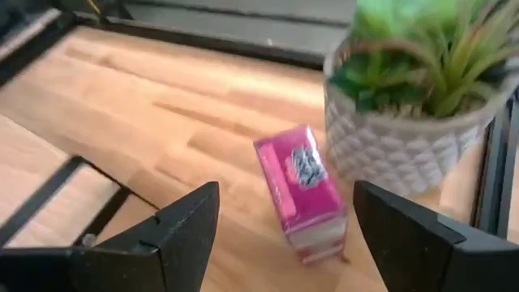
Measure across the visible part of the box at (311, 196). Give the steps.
True size: about 4.0 cm
Edge pixels: (276, 209), (337, 188)
Size in pixels = sqrt((337 - 276)^2 + (209 - 188)^2) = 65 px
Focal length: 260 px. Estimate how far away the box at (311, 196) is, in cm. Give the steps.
Distance = focal length * true size / size in pixels = 260 * 4.0 / 65 = 16.0 cm
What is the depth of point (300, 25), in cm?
44.8
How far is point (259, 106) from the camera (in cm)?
37.4
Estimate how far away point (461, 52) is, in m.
0.144
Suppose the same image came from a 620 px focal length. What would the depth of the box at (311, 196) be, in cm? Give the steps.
Distance = focal length * true size / size in pixels = 620 * 4.0 / 65 = 38.2 cm
